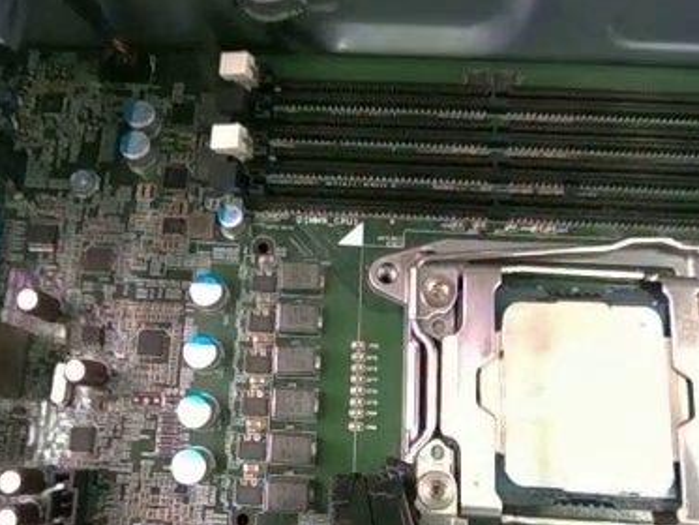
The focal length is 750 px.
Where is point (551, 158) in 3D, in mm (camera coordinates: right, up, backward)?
(54, 28, -199)

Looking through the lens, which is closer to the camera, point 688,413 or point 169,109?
point 688,413

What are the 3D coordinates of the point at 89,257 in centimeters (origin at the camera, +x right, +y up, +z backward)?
(-6.9, 0.1, -19.4)

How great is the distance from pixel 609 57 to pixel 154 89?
0.13 meters

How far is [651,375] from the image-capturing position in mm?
180

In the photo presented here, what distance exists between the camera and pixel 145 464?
0.18 meters

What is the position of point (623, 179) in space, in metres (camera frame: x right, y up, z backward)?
(0.072, 0.022, -0.198)

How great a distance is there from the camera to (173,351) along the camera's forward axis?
188 mm

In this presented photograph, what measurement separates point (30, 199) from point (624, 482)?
166 mm

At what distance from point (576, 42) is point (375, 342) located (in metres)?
0.10

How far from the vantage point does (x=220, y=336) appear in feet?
0.62

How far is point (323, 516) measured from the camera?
17.9 centimetres

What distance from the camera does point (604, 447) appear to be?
0.18 metres

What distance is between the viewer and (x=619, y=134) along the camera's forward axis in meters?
0.20

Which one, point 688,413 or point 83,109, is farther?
point 83,109

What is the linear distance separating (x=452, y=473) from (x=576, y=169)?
85 millimetres

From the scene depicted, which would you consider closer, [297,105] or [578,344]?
[578,344]

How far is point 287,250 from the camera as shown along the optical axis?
0.20 metres

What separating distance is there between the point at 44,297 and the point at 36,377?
2.1 centimetres

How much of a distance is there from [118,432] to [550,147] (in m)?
0.13

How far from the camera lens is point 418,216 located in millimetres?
197
